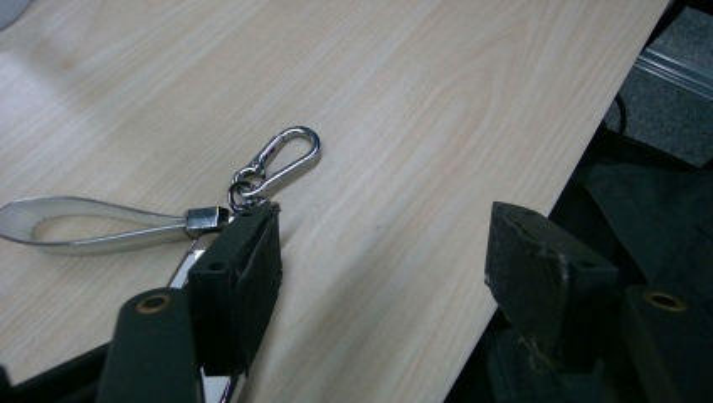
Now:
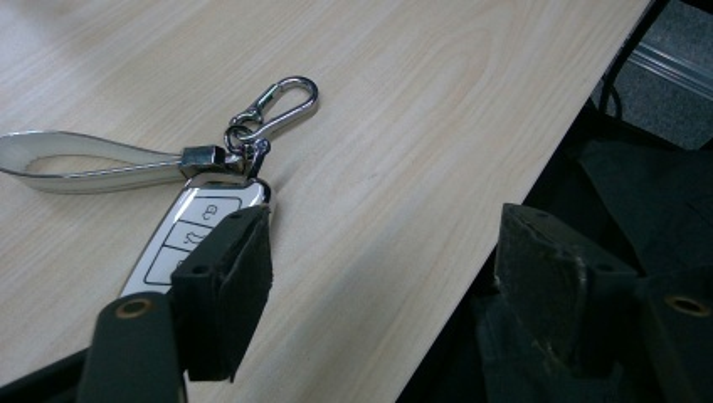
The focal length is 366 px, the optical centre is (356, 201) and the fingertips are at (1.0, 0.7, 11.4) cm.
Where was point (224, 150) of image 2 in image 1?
[227, 210]
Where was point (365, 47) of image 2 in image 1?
[366, 93]
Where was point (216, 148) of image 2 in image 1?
[219, 209]
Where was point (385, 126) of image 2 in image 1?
[388, 176]
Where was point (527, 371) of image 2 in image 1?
out of view
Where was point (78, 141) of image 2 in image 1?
[82, 204]
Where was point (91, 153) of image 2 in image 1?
[96, 213]
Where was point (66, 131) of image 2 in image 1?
[71, 195]
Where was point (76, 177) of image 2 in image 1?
[81, 244]
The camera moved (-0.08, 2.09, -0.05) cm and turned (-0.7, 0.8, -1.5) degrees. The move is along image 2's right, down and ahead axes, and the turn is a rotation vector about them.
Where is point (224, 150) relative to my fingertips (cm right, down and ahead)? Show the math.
Match in image 1: (227, 210)
Lens distortion: small
Without the rotation = (227, 210) rotated by (0.7, -0.8, 1.5) degrees = (221, 202)
Shift in y = 202 - 150 = 52 px
Pixels from centre = 202 - 201 = 1 px
Depth = (focal length * move down - pixels from centre * move ahead) / shift = (366 * 2.09 - 1 * (-0.05)) / 52 = (764.94 - (-0.05)) / 52 = 764.99 / 52 = 14.7 cm
Right of the camera = (x - centre x) * depth / focal length = (224 - 356) * 14.7 / 366 = -5.3 cm
Down from the camera = (y - centre y) * depth / focal length = (150 - 201) * 14.7 / 366 = -2.0 cm
Offset = (right, down, depth) - fingertips = (-5.3, -2.0, 14.7) - (1.0, 0.7, 11.4) = (-6.3, -2.7, 3.3) cm
Between the fingers? no
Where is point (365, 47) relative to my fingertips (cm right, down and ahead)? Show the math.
Match in image 1: (366, 93)
Lens distortion: small
Without the rotation = (366, 93) rotated by (0.7, -0.8, 1.5) degrees = (364, 88)
Shift in y = 88 - 47 = 41 px
Pixels from centre = 88 - 201 = -113 px
Depth = (focal length * move down - pixels from centre * move ahead) / shift = (366 * 2.09 - (-113) * (-0.05)) / 41 = (764.94 - 5.65) / 41 = 759.29 / 41 = 18.5 cm
Right of the camera = (x - centre x) * depth / focal length = (365 - 356) * 18.5 / 366 = 0.5 cm
Down from the camera = (y - centre y) * depth / focal length = (47 - 201) * 18.5 / 366 = -7.8 cm
Offset = (right, down, depth) - fingertips = (0.5, -7.8, 18.5) - (1.0, 0.7, 11.4) = (-0.5, -8.5, 7.1) cm
Between the fingers? no
